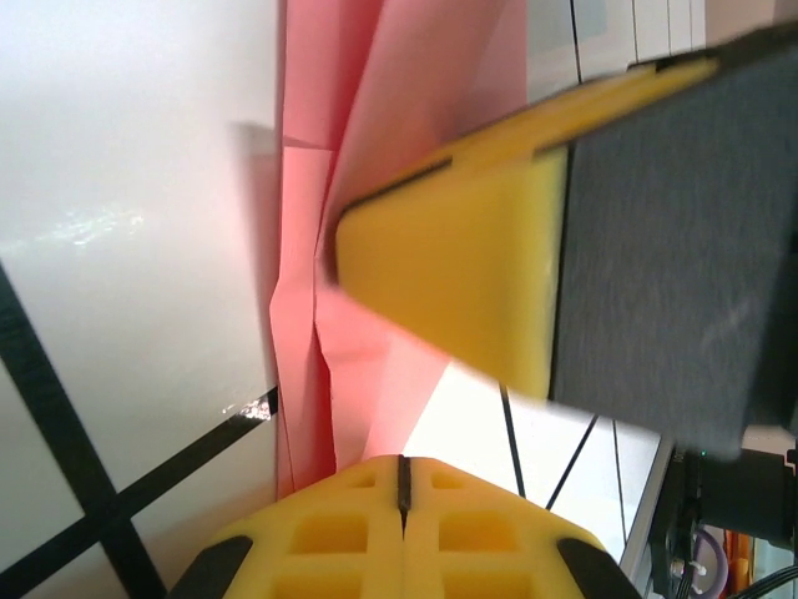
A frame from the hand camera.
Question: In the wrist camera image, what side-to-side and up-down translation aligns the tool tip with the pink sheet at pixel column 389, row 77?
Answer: 0.3 centimetres left / 6.9 centimetres up

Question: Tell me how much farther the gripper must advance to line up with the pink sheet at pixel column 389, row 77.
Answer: ~3.8 centimetres

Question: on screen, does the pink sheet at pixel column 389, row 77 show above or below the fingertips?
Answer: above

